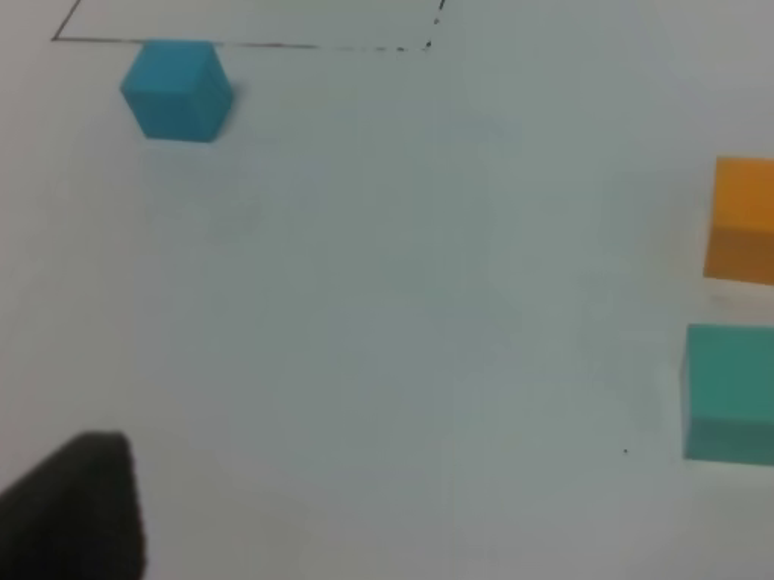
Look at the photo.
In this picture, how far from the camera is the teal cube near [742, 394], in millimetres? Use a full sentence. Along the camera's viewing axis, the teal cube near [742, 394] is 345 millimetres out.
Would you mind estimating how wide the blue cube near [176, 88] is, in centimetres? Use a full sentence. The true width of the blue cube near [176, 88] is 6.1 centimetres.
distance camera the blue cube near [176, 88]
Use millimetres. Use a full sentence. The estimated depth of the blue cube near [176, 88] from the camera is 481 millimetres.
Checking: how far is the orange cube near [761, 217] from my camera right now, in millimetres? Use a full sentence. The orange cube near [761, 217] appears at a camera distance of 390 millimetres.
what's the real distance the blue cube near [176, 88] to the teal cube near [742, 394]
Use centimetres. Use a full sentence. The teal cube near [742, 394] lies at a distance from the blue cube near [176, 88] of about 31.2 centimetres.
